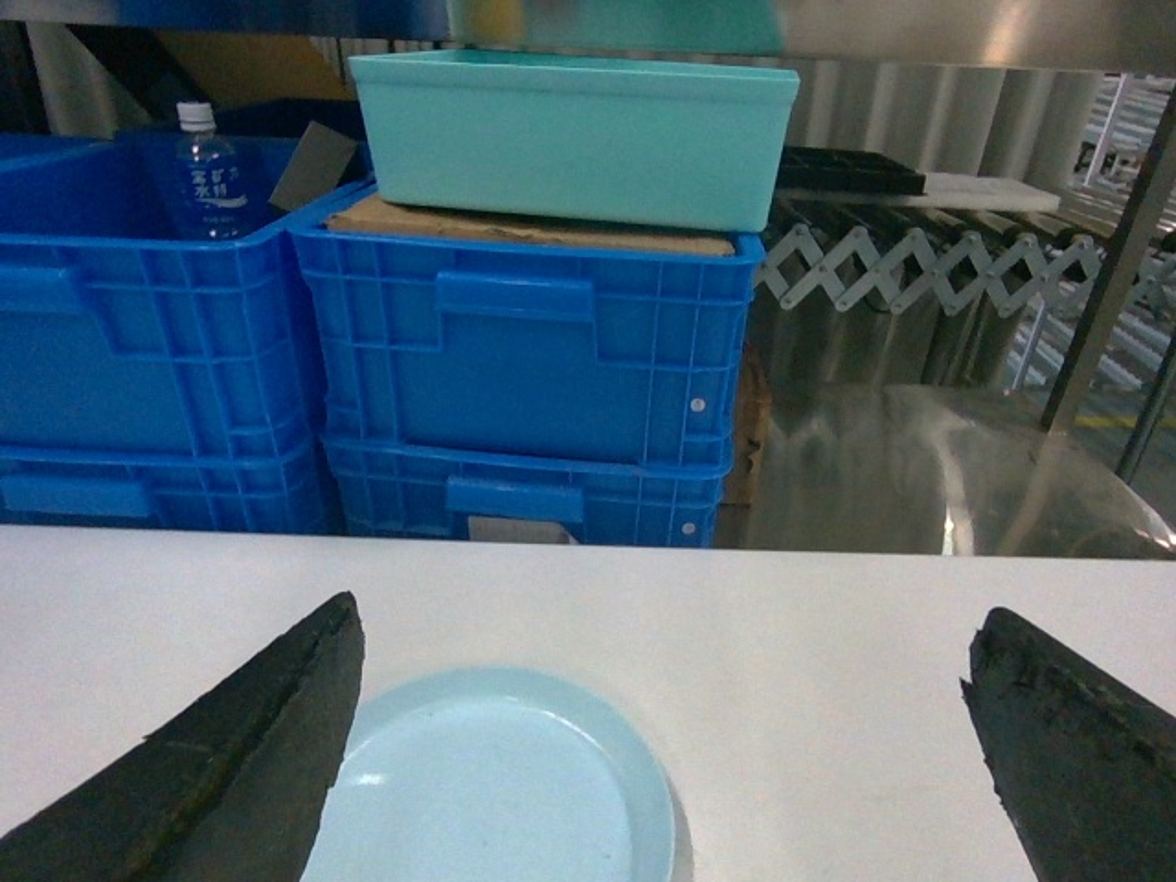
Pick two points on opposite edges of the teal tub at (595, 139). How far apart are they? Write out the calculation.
Physical size ≈ 30.2 cm
Edge pixels: (364, 125), (782, 152)
Size in pixels = √((782 - 364)² + (152 - 125)²) = 419 px
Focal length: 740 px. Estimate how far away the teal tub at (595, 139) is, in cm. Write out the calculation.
Depth = focal length × physical size / size in pixels = 740 × 30.2 / 419 = 53.3 cm
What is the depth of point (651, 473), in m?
0.55
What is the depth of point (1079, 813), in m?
0.08
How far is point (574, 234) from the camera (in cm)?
54.0
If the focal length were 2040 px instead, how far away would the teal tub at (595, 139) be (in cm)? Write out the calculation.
Depth = focal length × physical size / size in pixels = 2040 × 30.2 / 419 = 147.0 cm
